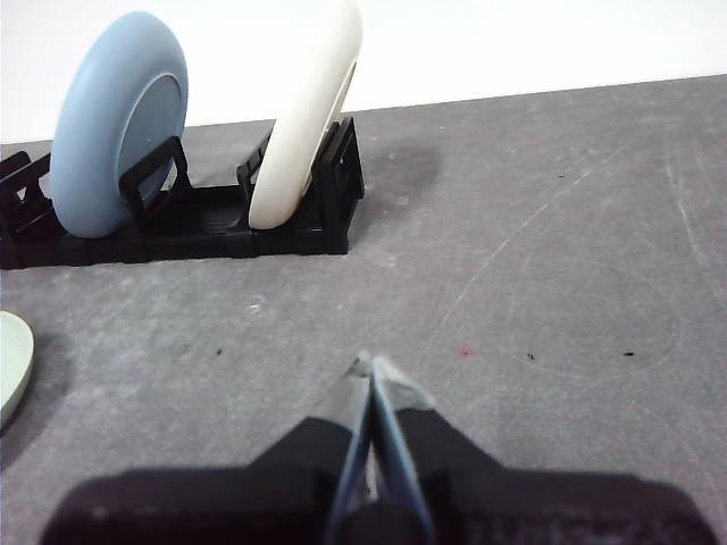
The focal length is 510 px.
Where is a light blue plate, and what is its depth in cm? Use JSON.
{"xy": [125, 105], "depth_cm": 38.0}
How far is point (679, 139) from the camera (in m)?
0.515
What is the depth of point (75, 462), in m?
0.275
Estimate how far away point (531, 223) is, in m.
0.419
